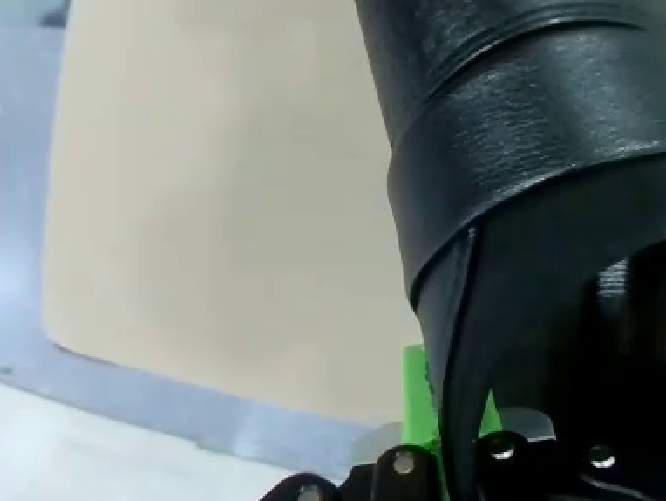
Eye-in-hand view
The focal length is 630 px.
<question>how much further is the surface at x=96, y=348 than the surface at x=149, y=4 from the cam
Measure in inches.</question>
<answer>Approximately 3.2 inches.</answer>
<question>how much further is the surface at x=82, y=407 than the surface at x=496, y=98 from the cam
Measure in inches.</question>
<answer>Approximately 57.3 inches.</answer>
<question>Compute the depth of the surface at x=119, y=41 in camera coordinates. Measure in inches.</question>
<answer>The camera is 11.6 inches from the surface at x=119, y=41.</answer>
<question>what is distance between the surface at x=496, y=98 and the surface at x=119, y=41
Measure in inches.</question>
<answer>10.0 inches or so.</answer>
<question>Say the depth of the surface at x=232, y=234. Measure in inches.</question>
<answer>About 13.2 inches from the camera.</answer>
<question>Along the viewing direction, how far away is the surface at x=53, y=227? Measure in inches.</question>
<answer>Looks like 13.3 inches.</answer>
<question>Any idea how far the surface at x=96, y=348 is from the surface at x=232, y=234? Measure in inches.</question>
<answer>Best guess: 4.7 inches.</answer>
